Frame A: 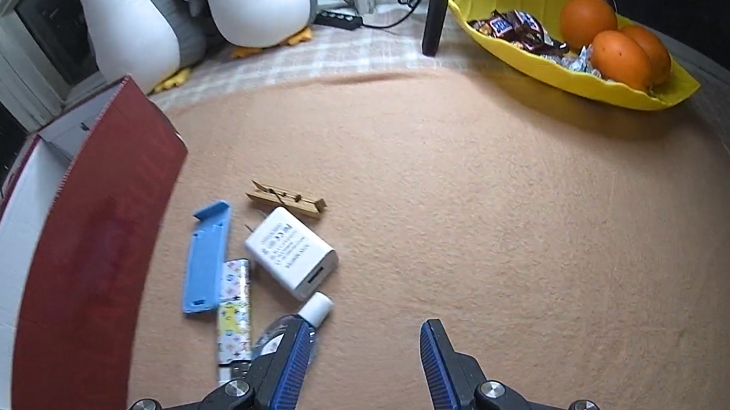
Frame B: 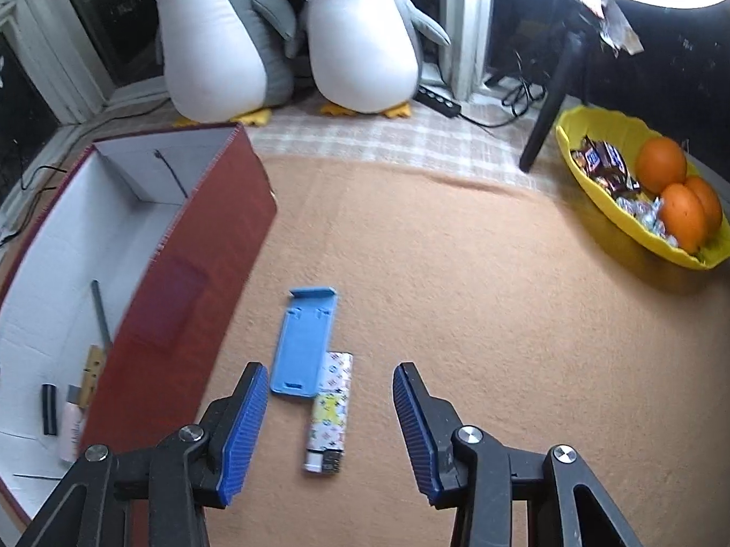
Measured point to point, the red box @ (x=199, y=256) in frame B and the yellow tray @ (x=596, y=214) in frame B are 36.0 cm apart.
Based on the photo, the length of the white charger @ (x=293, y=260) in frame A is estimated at 5.2 cm.
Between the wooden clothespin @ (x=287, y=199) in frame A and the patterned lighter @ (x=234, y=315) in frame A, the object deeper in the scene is the wooden clothespin.
